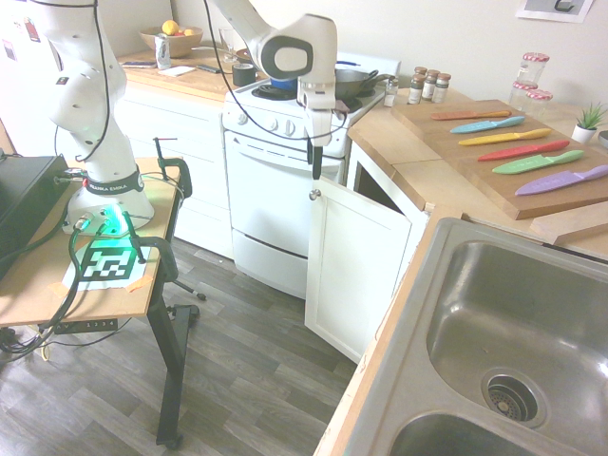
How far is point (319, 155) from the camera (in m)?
0.89
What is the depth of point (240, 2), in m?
0.80
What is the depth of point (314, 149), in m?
0.88
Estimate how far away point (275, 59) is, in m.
0.76
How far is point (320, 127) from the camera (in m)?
0.82
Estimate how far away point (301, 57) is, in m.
0.77
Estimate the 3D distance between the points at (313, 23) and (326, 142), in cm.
23.9
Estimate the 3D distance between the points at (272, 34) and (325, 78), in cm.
14.2
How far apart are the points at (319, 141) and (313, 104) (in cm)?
7.8
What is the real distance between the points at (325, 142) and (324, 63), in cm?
16.7
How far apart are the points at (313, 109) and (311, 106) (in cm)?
1.2
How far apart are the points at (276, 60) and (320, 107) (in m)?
0.13
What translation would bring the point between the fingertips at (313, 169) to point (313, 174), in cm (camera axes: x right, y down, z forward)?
-0.1, 1.9, -4.5
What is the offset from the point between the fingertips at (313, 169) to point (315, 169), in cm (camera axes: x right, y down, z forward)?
0.3, 0.8, -5.4
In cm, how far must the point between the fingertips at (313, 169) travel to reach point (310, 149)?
5.7
